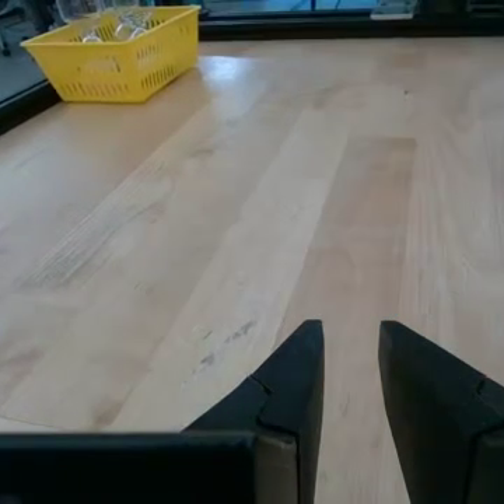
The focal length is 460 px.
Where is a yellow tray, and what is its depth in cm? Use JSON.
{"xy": [116, 55], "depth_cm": 39.0}
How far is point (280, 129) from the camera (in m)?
0.35
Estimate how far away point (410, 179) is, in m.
0.28
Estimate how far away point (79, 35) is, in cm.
44.2
